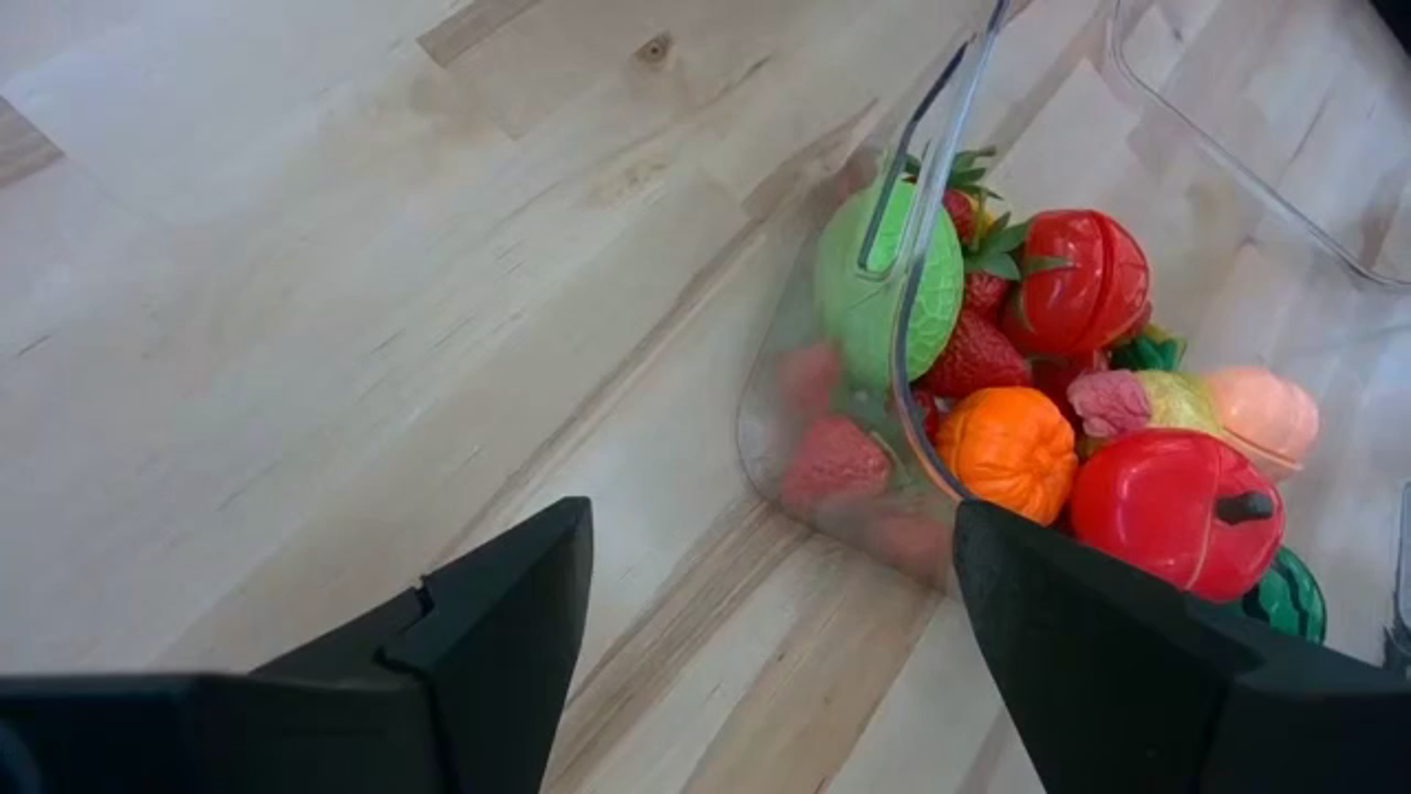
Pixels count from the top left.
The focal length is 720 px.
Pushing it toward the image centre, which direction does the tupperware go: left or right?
left
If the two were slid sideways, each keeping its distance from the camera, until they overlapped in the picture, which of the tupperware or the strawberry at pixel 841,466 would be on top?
the strawberry
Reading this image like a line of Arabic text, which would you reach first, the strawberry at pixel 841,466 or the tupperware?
the tupperware
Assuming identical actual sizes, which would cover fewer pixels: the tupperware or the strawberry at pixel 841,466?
the tupperware
